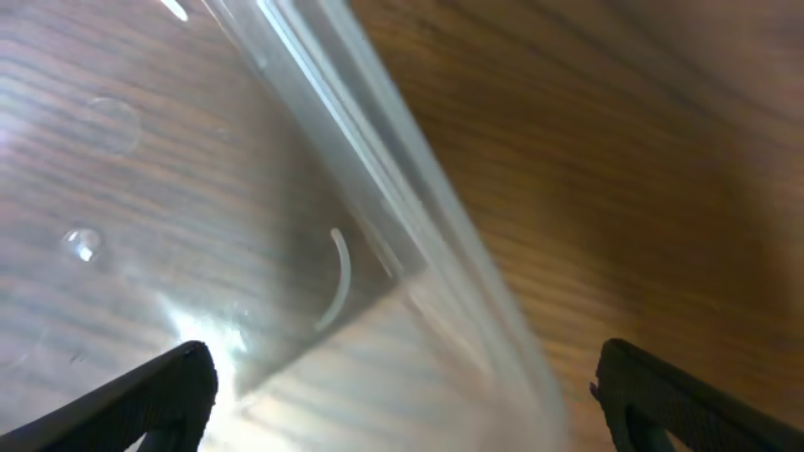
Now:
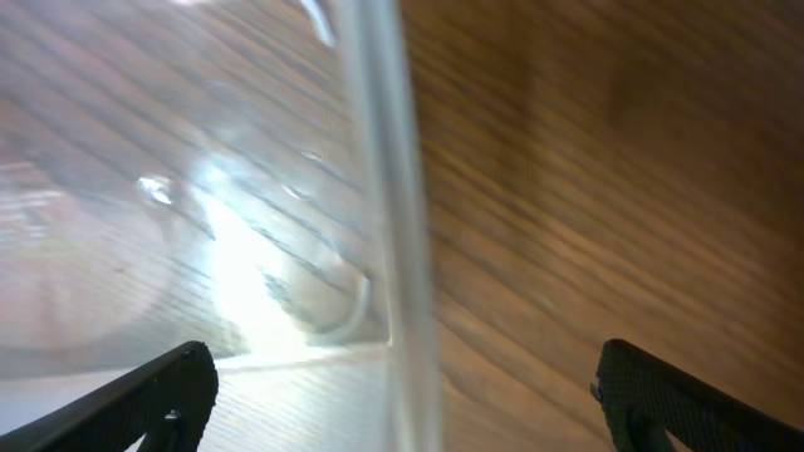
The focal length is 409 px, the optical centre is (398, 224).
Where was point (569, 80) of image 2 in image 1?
[513, 210]
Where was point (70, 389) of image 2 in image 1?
out of view
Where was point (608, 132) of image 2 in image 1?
[558, 246]
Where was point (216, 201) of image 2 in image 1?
hidden
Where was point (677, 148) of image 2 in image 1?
[619, 246]
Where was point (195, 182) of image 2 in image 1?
hidden
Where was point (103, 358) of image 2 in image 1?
out of view
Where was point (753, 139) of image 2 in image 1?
[676, 225]
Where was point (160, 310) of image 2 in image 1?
out of view
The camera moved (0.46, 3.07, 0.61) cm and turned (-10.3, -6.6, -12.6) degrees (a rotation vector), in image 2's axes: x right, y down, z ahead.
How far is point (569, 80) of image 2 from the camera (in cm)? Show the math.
Match in image 1: (513, 210)
Lens distortion: small
Without the rotation = (513, 210) rotated by (10.3, 6.6, 12.6) degrees = (577, 166)
Disparity in y = 166 - 80 = 86 px
Pixels from centre = 166 - 224 = -58 px
Depth = (focal length * move down - pixels from centre * move ahead) / disparity = (409 * 3.07 - (-58) * 0.61) / 86 = (1255.63 - (-35.38)) / 86 = 1291.01 / 86 = 15.0 cm
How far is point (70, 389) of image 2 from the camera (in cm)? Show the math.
Match in image 1: out of view, so can't triangulate
Estimated depth ~ 18.9 cm
